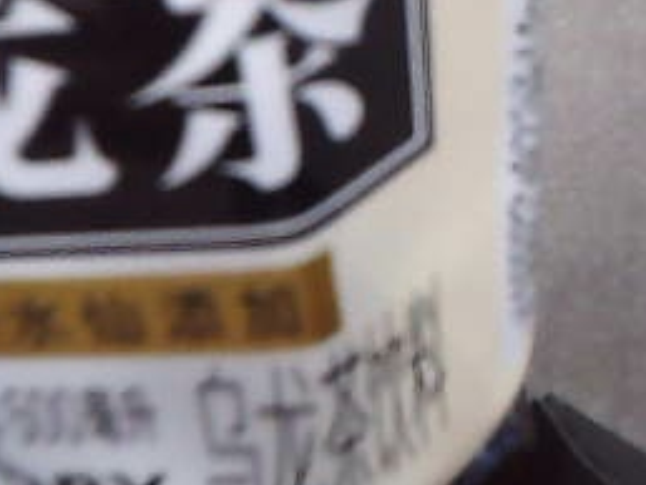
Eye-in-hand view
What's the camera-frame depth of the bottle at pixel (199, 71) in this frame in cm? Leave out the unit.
6.2
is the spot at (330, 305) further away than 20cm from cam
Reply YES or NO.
NO
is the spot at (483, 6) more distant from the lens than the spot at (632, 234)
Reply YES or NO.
NO
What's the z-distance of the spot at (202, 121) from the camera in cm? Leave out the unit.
6.4
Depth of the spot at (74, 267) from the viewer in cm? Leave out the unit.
7.0
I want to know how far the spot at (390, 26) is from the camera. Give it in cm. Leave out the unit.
6.7
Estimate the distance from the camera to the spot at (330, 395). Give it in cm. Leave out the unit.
8.1
